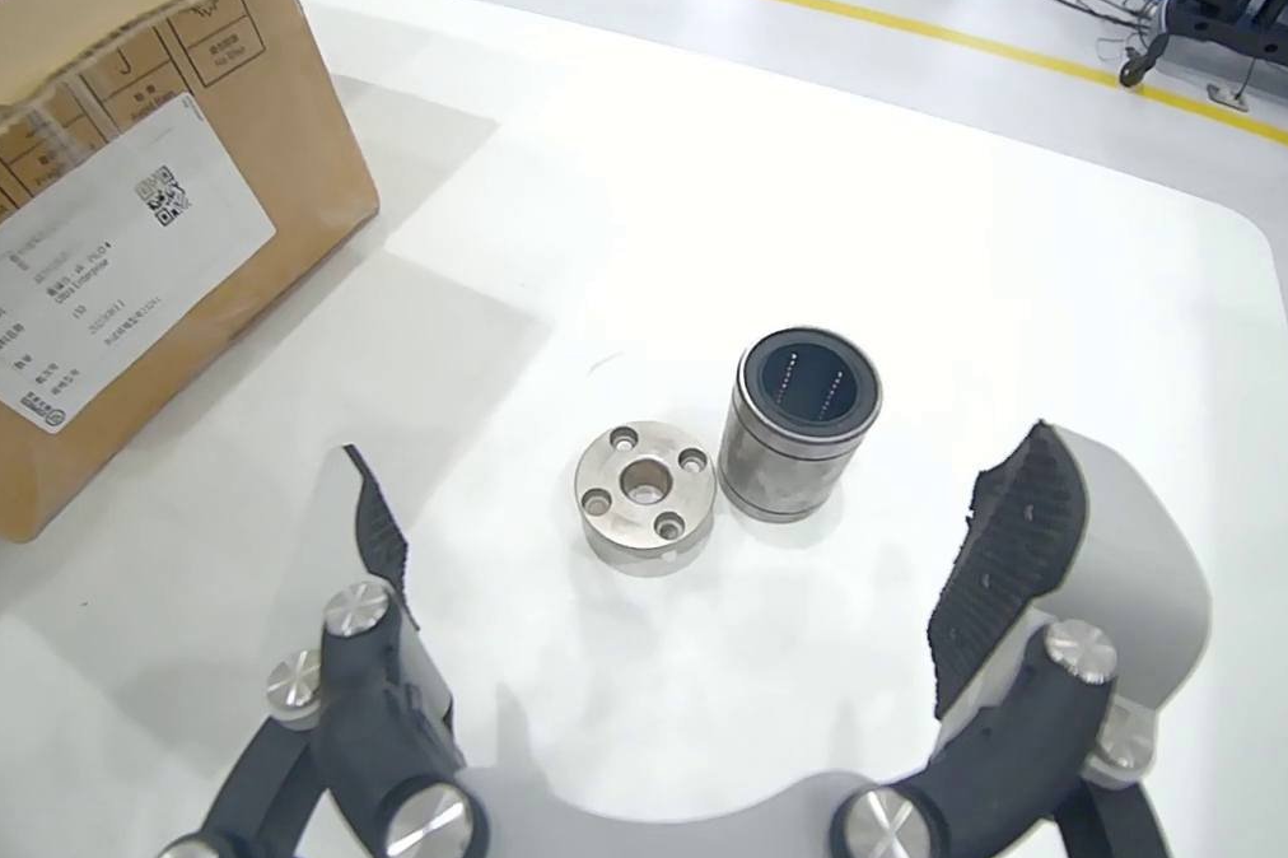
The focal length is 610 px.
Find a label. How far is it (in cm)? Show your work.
Position in the image: (87, 276)
Edges: (32, 199), (154, 341)
Span in pixels = √((154 − 32)² + (341 − 199)²) = 187 px
Real span ≈ 7.0 cm
Depth = focal length × real span ÷ span in pixels = 610 × 7.0 ÷ 187 = 22.8 cm
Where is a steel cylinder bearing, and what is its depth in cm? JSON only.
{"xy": [797, 436], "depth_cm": 20.1}
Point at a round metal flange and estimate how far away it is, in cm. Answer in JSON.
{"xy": [643, 511], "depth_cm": 23.3}
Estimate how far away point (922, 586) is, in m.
0.245
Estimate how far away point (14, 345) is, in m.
0.209
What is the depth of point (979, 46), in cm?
179.5
